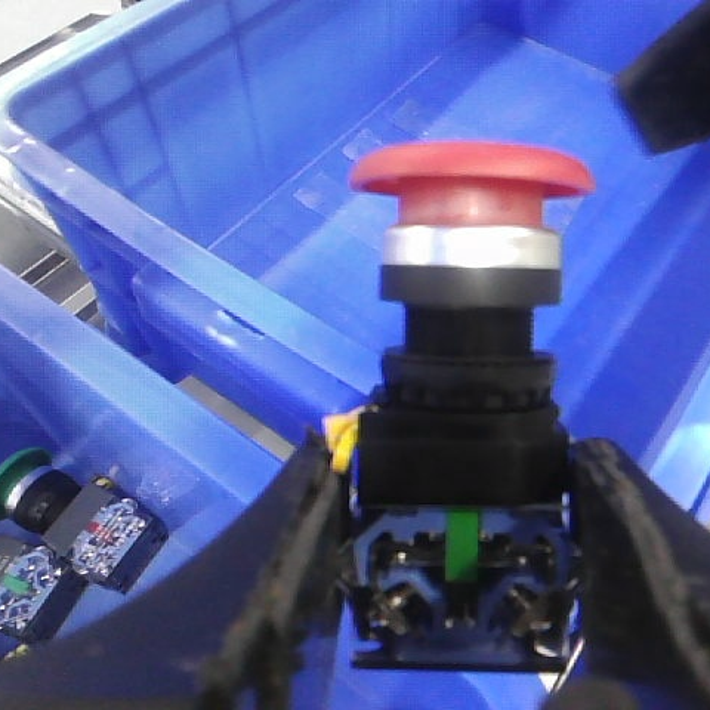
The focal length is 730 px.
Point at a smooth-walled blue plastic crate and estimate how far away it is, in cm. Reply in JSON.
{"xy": [190, 136], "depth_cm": 39.5}
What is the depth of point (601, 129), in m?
0.554
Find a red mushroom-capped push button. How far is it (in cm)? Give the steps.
Pixel: (451, 184)
Opposite edges: (351, 183), (593, 183)
Apparent size = 593 − 351 = 242 px
Actual size ≈ 3.8 cm
Depth = focal length × actual size / apparent size = 730 × 3.8 / 242 = 11.5 cm
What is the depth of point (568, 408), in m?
0.415
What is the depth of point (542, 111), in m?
0.563
